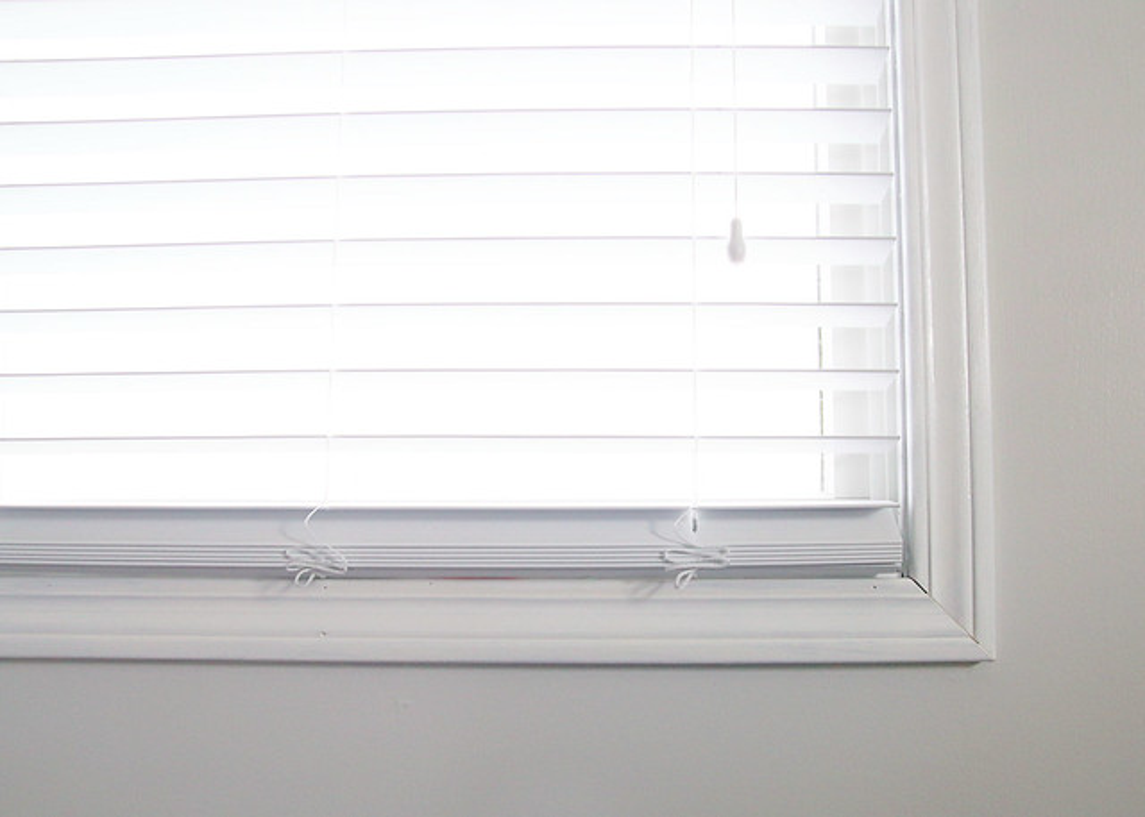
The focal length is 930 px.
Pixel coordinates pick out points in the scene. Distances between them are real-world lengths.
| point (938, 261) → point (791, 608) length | 296 millimeters. |
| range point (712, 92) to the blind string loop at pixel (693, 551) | 380 millimeters. |
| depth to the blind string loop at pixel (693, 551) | 718 millimeters. |
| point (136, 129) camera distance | 765 millimeters. |
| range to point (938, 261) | 728 millimeters. |
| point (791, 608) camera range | 724 millimeters. |
